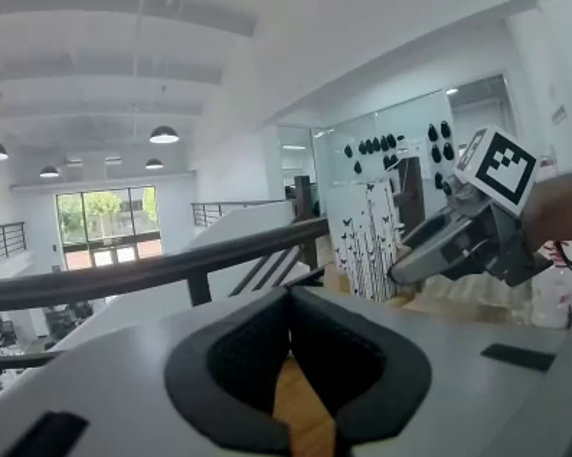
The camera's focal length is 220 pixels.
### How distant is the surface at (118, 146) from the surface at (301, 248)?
The surface at (118, 146) lies at a distance from the surface at (301, 248) of about 5.22 m.

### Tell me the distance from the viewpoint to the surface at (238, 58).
The camera's distance to the surface at (238, 58) comes out to 2.99 m.

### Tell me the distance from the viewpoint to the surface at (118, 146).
The camera's distance to the surface at (118, 146) comes out to 4.41 m.

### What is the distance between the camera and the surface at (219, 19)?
Seen from the camera, the surface at (219, 19) lies at a depth of 2.11 m.

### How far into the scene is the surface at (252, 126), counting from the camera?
In this image, the depth of the surface at (252, 126) is roughly 3.17 m.

